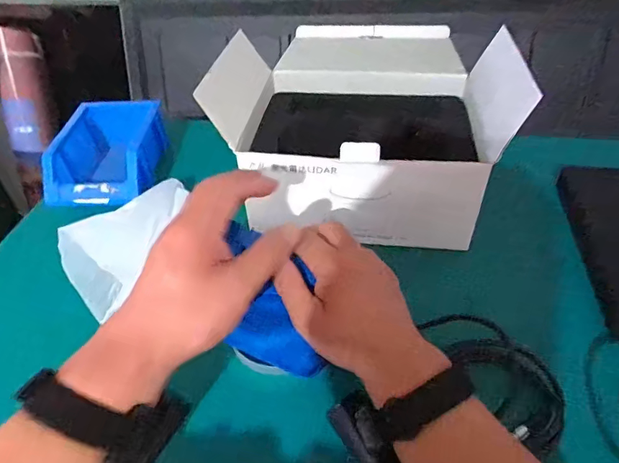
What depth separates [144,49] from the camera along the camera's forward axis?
3.160 ft

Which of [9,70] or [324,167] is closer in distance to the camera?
[324,167]

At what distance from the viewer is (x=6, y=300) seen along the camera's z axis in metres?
0.52

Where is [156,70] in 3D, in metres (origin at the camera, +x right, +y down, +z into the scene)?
(-0.335, -0.352, 0.980)

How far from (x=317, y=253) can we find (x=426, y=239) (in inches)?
7.88

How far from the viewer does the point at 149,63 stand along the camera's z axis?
973 millimetres

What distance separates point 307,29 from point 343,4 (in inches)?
7.11

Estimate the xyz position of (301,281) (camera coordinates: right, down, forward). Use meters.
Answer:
(-0.006, 0.041, 0.368)

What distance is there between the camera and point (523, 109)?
1.387ft

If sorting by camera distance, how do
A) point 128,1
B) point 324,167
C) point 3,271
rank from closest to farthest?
point 324,167, point 3,271, point 128,1

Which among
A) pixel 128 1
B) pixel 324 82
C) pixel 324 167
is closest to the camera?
pixel 324 167

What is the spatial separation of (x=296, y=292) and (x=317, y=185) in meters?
0.17

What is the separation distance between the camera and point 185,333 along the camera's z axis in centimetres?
26.7

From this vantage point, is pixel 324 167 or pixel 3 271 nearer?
pixel 324 167

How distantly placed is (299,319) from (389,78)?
39.5 cm

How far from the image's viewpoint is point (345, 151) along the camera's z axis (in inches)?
17.83

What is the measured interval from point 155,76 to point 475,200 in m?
0.79

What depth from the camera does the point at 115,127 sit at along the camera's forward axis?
0.63 metres

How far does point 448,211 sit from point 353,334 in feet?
0.72

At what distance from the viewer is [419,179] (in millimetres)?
467

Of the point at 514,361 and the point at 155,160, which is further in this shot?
the point at 155,160

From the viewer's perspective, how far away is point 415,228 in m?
0.52

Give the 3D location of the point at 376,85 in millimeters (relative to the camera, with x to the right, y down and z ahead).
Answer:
(91, -199, 610)
